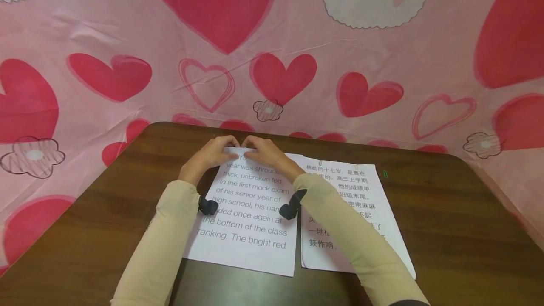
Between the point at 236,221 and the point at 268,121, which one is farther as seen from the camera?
the point at 268,121

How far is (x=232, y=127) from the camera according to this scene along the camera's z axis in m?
0.635

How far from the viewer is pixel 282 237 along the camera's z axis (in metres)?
0.397

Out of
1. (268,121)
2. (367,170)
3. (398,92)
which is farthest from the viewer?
(268,121)

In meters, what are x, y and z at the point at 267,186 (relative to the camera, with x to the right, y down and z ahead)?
(-0.012, 0.095, 0.483)

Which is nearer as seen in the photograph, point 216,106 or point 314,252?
point 314,252

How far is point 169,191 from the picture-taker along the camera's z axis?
0.344m

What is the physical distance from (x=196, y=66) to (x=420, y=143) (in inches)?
27.21

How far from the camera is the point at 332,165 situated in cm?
55.0

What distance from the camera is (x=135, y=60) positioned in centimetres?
45.1

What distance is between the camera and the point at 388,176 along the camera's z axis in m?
0.531

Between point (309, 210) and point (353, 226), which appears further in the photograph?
point (309, 210)

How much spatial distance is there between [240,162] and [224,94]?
21.1 cm

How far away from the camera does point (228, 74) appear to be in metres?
0.493

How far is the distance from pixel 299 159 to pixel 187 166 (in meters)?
0.297

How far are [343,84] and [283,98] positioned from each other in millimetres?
156

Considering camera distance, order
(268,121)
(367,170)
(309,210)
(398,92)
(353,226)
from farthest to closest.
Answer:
(268,121) > (367,170) > (398,92) > (309,210) > (353,226)

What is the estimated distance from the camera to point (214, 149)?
16.88 inches

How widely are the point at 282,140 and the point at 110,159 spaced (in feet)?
1.550

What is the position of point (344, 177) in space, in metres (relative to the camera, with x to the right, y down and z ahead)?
(0.191, 0.075, 0.525)

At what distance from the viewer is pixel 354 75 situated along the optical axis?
472 millimetres

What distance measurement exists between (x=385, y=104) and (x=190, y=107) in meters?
0.543

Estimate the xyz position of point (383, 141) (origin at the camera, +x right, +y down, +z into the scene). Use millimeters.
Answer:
(344, -36, 613)
